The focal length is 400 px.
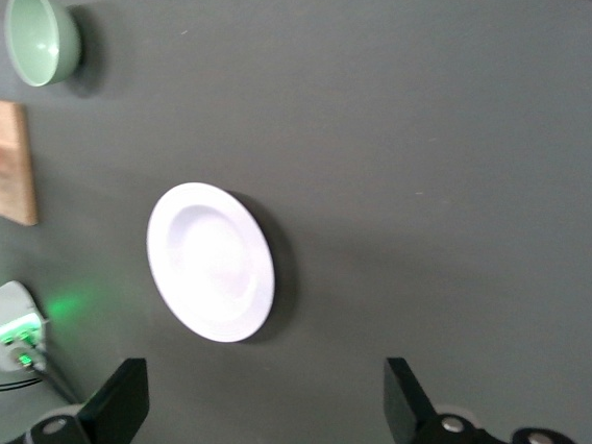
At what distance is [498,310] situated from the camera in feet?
1.27

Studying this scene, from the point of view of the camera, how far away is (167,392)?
2.293 feet

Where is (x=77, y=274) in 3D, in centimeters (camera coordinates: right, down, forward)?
(-42.5, 10.3, 76.7)

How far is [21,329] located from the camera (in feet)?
2.80

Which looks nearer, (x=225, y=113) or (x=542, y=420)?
(x=542, y=420)

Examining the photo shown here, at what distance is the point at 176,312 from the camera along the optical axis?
584 millimetres

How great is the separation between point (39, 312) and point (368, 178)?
0.84m

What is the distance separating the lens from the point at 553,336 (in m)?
0.37

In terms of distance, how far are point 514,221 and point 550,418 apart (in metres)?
0.19

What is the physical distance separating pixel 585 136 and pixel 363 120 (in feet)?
0.62

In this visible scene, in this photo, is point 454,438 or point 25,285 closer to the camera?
point 454,438

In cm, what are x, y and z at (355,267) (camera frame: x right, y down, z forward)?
(6.7, 5.1, 45.7)

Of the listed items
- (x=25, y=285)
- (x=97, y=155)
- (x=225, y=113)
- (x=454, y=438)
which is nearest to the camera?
(x=454, y=438)

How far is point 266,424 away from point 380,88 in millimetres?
487

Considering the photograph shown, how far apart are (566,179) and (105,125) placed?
2.000ft

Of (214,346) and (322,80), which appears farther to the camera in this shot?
(214,346)

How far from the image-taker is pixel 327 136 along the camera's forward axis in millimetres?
440

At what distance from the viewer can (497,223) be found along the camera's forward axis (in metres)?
0.37

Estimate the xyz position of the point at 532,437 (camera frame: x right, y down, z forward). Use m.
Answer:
(0.057, 0.052, 0.097)

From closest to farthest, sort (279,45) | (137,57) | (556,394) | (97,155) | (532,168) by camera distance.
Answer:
(532,168) → (556,394) → (279,45) → (137,57) → (97,155)

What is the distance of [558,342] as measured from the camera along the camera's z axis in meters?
0.37

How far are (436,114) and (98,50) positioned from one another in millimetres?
504

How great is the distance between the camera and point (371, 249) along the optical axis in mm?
443
